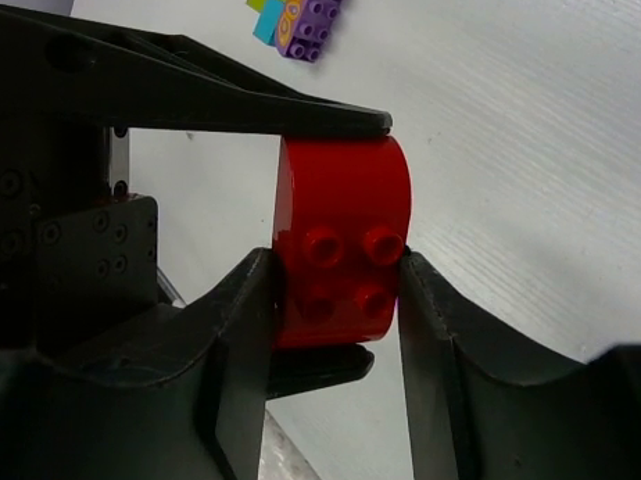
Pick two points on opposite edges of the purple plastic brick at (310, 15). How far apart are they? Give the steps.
Physical span ≈ 3.5 cm
Edges: (286, 5), (332, 24)
Apparent span = sqrt((332 - 286)^2 + (24 - 5)^2) = 50 px
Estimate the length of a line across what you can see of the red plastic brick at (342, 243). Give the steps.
Physical span ≈ 5.3 cm
Edges: (342, 142), (342, 343)
Apparent span = 343 - 142 = 201 px
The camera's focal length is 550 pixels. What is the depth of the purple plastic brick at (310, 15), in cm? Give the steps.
Depth = focal length * physical span / apparent span = 550 * 3.5 / 50 = 38.5 cm
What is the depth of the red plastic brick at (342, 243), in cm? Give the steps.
Depth = focal length * physical span / apparent span = 550 * 5.3 / 201 = 14.5 cm
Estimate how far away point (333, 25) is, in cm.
38.6
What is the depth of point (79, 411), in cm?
4.5
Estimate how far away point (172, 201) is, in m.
0.519
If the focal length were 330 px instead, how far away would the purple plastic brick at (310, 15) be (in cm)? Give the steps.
Depth = focal length * physical span / apparent span = 330 * 3.5 / 50 = 23.1 cm
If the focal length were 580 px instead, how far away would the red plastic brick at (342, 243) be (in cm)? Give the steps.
Depth = focal length * physical span / apparent span = 580 * 5.3 / 201 = 15.3 cm
